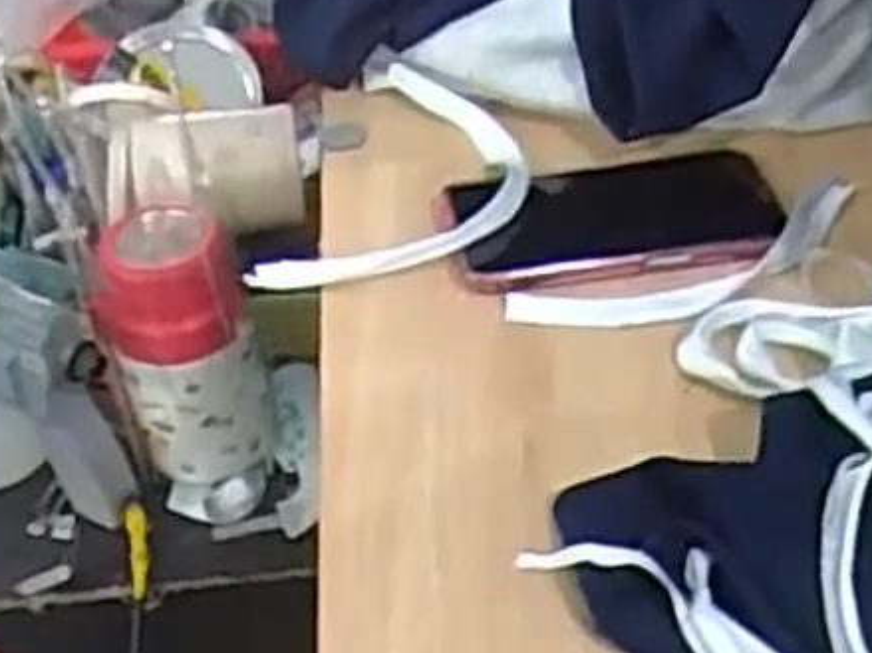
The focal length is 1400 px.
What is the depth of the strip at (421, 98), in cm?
70.5
